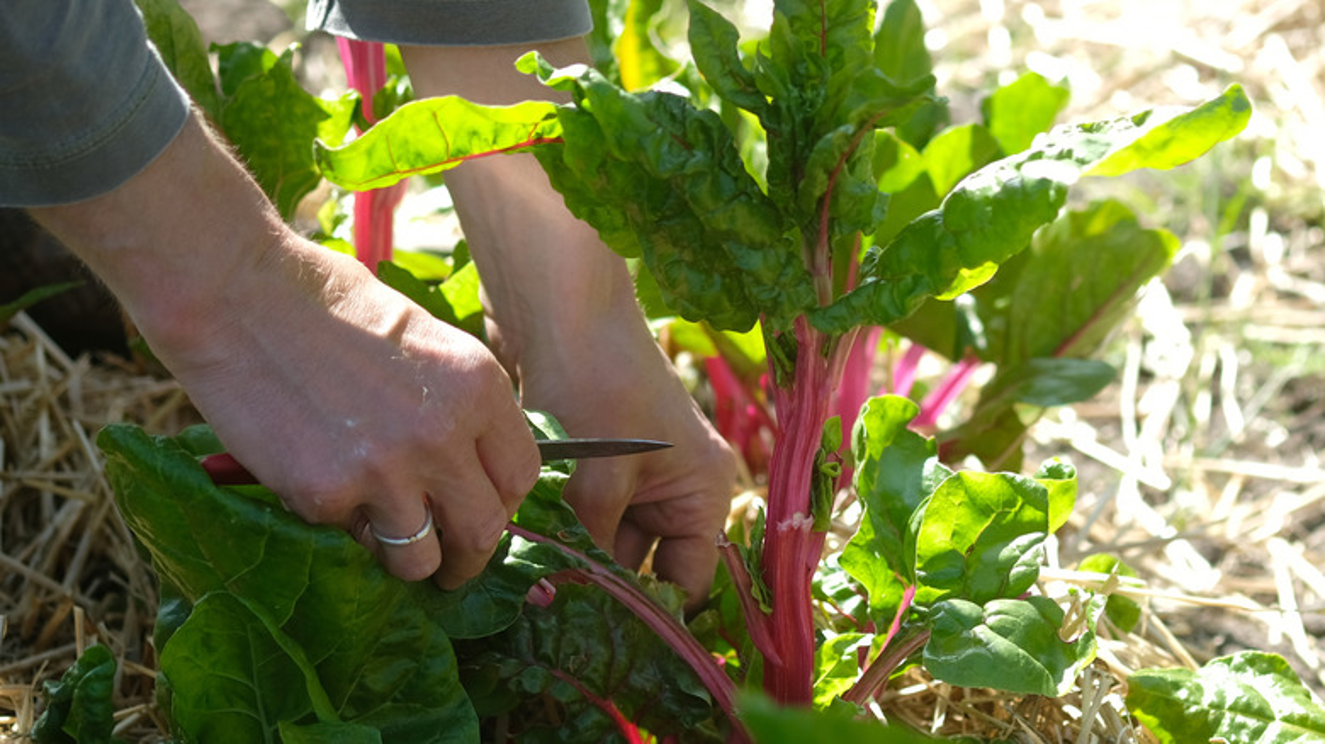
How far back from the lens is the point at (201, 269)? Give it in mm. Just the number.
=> 815
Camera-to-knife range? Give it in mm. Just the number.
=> 907
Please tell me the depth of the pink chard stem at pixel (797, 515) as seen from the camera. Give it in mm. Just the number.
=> 889
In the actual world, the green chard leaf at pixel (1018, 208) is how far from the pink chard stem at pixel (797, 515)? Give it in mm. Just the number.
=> 175
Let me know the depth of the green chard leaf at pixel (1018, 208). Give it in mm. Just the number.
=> 801
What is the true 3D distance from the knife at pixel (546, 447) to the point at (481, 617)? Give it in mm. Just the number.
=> 80
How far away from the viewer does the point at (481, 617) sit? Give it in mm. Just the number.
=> 900
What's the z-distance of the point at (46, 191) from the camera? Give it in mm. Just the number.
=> 804
